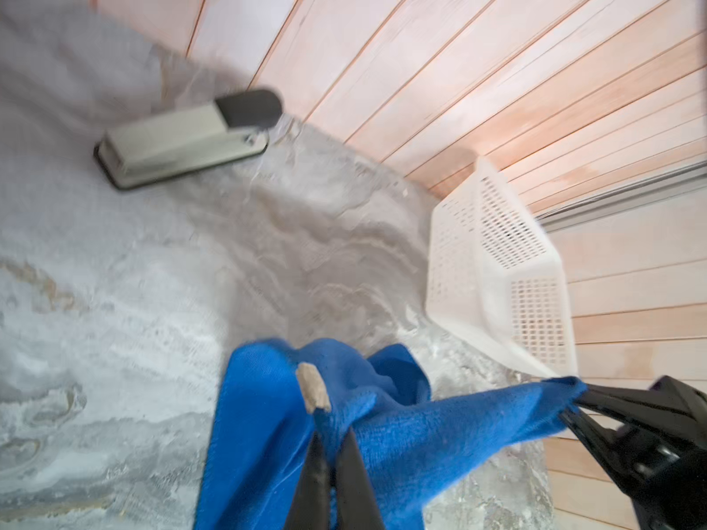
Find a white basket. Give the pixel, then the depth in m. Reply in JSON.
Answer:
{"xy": [495, 275], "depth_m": 0.655}

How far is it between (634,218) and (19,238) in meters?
0.92

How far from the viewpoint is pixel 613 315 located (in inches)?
25.74

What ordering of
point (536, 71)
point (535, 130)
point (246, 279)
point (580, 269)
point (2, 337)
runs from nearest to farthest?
1. point (2, 337)
2. point (246, 279)
3. point (536, 71)
4. point (535, 130)
5. point (580, 269)

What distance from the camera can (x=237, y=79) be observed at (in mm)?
316

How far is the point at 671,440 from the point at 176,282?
368mm

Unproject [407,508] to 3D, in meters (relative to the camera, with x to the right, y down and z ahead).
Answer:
(0.018, 0.078, 0.101)

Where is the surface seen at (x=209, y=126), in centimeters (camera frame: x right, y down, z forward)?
(-11.6, -10.3, 23.2)

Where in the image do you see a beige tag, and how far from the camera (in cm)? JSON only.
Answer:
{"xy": [312, 390], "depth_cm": 9.2}

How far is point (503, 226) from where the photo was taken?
0.57m

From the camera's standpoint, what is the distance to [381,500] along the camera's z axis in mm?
98

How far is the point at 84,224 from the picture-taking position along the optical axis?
19.9cm

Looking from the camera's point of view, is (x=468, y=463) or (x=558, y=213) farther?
(x=558, y=213)

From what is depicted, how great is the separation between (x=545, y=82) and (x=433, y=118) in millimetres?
131

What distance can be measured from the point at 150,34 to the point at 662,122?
0.67 metres

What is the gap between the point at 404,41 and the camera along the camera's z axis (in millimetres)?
309

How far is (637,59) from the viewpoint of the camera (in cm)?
36.8

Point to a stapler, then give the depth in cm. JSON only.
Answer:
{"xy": [184, 142], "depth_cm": 22.0}

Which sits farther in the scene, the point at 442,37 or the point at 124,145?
the point at 442,37

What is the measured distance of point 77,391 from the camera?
17.8cm
